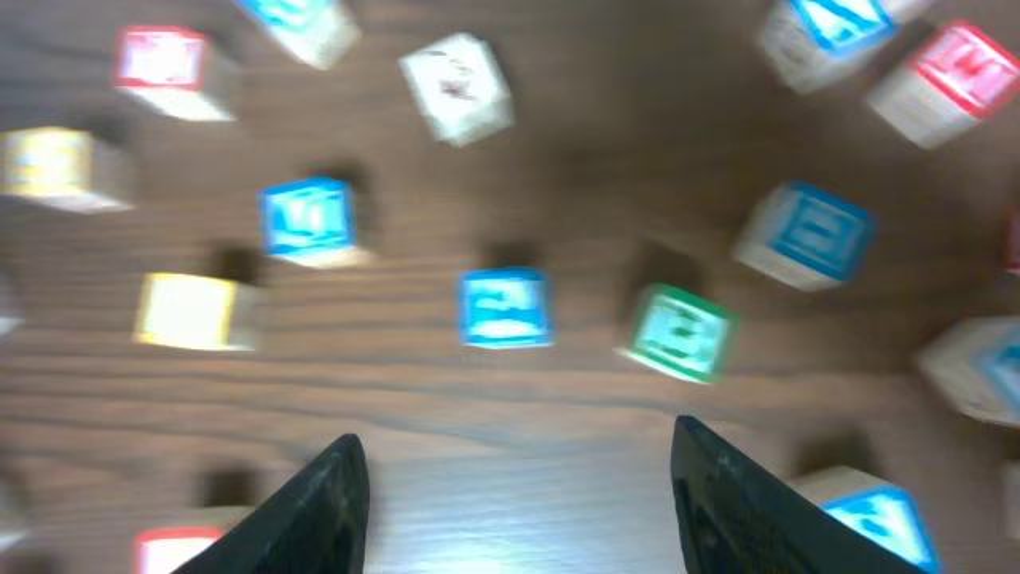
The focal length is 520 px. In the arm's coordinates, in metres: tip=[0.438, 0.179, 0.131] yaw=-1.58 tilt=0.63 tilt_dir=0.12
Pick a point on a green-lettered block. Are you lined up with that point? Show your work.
Green-lettered block: pixel (686, 326)
Spot straight below the gripper: (533, 422)
Error right in the picture ≈ 0.060 m
Error up in the picture ≈ 0.040 m
Picture right, in the arm's axes = (cos(yaw), sin(yaw)) = (cos(-1.58), sin(-1.58)) = (-0.009, -1.000)
Picture up, in the arm's axes = (-sin(yaw), cos(yaw)) = (1.000, -0.009)
Move = error right × picture right + error up × picture up = 0.060 × (-0.009, -1.000) + 0.040 × (1.000, -0.009) = (0.039, -0.060) m
Goal = tip + move = (0.438, 0.179) + (0.039, -0.060) = (0.477, 0.119) m
Length of the move = √(0.039² + (-0.060)²) = 0.072 m
Lined up (within 0.02 m)? 0.072 ≥ 0.02, so no
